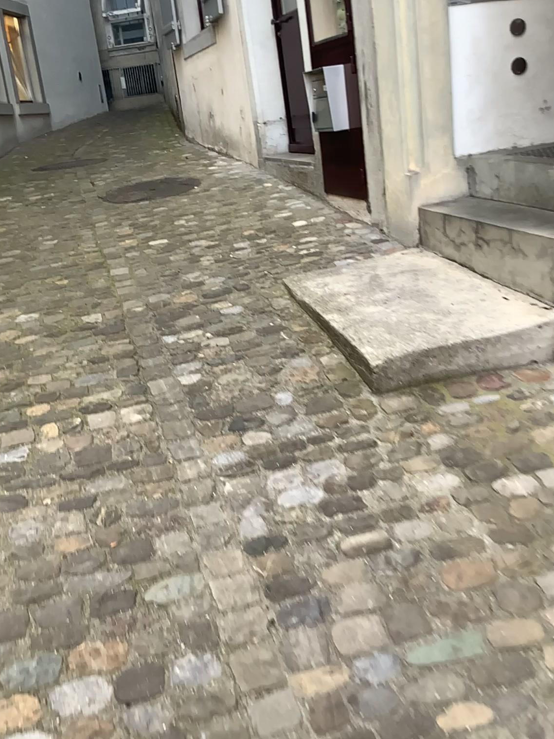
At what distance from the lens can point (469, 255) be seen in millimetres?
2990

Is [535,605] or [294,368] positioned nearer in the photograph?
[535,605]

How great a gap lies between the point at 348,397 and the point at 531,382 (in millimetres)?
553

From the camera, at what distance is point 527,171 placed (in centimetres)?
322

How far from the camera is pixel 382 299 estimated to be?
2859 millimetres

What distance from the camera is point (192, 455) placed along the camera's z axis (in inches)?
87.1

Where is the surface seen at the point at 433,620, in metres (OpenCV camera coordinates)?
(0.32, 0.51, 1.62)

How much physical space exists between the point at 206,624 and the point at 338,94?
3.02 m

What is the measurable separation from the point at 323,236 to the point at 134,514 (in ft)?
7.21

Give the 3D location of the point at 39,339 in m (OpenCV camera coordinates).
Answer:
(-0.95, -0.12, 3.08)

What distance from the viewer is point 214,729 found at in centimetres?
143

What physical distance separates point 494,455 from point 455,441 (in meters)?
0.12

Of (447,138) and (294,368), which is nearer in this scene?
(294,368)

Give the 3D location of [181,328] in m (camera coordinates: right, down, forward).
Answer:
(-0.37, -0.16, 3.00)

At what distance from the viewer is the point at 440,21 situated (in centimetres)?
326

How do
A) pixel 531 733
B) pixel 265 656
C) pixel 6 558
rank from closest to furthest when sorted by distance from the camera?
pixel 531 733 → pixel 265 656 → pixel 6 558

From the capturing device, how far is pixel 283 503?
1.99 metres

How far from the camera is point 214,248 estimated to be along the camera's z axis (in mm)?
3935

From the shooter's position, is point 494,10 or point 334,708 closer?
point 334,708

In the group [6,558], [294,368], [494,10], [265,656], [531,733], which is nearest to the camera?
[531,733]

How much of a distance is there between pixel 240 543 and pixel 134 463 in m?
0.48

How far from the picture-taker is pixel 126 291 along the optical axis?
137 inches

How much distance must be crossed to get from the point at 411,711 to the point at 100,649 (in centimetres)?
63
